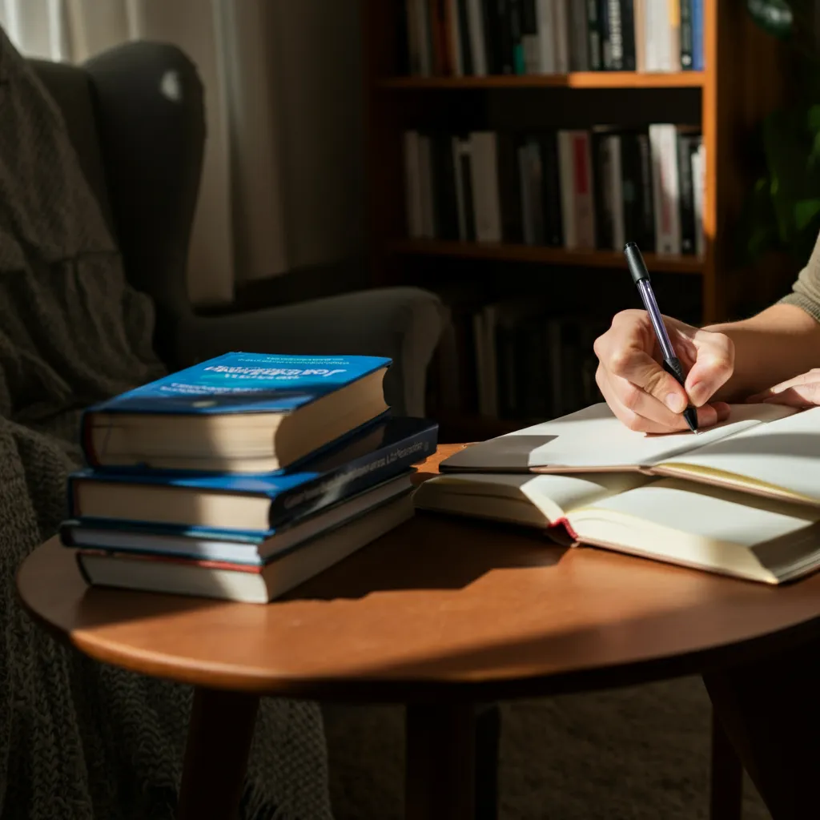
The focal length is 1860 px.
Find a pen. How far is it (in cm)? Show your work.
Position in the image: (657, 323)
Endpoints: (628, 242), (695, 432)
Size in pixels = √((695 - 628)² + (432 - 242)²) = 201 px
Physical size ≈ 13.6 cm
Distance = focal length · physical size / size in pixels = 1860 · 13.6 / 201 = 125.9 cm
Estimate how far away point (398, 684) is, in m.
0.967
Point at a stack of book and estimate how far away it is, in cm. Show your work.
Position in the image: (241, 474)
Endpoints: (64, 523), (435, 424)
Size in pixels = √((435 - 64)² + (523 - 424)²) = 384 px
Physical size ≈ 22.5 cm
Distance = focal length · physical size / size in pixels = 1860 · 22.5 / 384 = 109.0 cm
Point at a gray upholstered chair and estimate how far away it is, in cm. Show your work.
Position in the image: (161, 215)
Endpoints: (33, 62), (423, 412)
Size in pixels = √((423 - 33)² + (412 - 62)²) = 524 px
Physical size ≈ 65.9 cm
Distance = focal length · physical size / size in pixels = 1860 · 65.9 / 524 = 233.9 cm
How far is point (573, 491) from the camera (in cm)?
113.5
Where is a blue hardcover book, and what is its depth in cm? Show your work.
Position in the image: (255, 489)
Endpoints: (71, 516), (432, 450)
Size in pixels = √((432 - 71)² + (516 - 450)²) = 367 px
Physical size ≈ 21.5 cm
Distance = focal length · physical size / size in pixels = 1860 · 21.5 / 367 = 109.0 cm
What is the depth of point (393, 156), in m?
3.080
